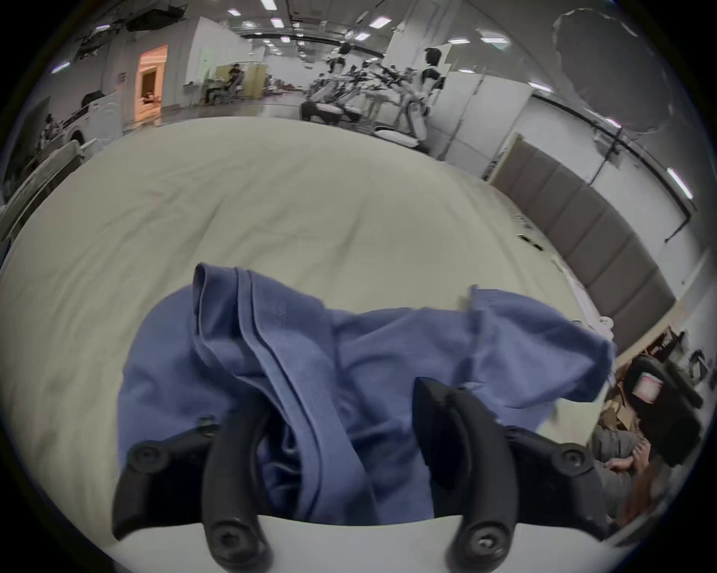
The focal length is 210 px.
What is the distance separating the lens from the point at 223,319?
9.7 cm

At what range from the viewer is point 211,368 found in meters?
0.09

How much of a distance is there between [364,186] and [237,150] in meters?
0.27

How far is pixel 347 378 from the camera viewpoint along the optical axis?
0.396 ft

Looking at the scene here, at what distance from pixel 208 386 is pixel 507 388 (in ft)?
0.72

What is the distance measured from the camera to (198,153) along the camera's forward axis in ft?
0.92

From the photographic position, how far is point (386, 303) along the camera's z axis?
0.18 metres

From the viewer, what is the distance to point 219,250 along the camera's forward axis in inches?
6.27

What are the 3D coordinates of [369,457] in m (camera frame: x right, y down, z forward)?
(0.006, 0.095, 0.094)

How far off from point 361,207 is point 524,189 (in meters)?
1.05

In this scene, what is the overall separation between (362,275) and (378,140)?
0.77m

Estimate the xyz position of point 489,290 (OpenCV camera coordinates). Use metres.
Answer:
(0.149, 0.003, 0.215)

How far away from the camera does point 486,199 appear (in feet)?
2.06

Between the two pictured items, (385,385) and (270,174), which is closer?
(385,385)

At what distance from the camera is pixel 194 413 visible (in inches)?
3.00

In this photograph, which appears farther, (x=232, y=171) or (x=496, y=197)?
(x=496, y=197)

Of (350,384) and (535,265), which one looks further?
(535,265)

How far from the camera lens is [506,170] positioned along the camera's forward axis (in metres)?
0.88

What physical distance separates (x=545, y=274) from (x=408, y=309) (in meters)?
0.50

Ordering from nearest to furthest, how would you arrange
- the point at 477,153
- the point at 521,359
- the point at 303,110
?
the point at 521,359 → the point at 477,153 → the point at 303,110

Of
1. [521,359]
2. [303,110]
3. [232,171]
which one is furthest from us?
[303,110]

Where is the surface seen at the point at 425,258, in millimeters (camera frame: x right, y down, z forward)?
(79, -35, 243)

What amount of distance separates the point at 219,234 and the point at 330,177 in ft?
0.70
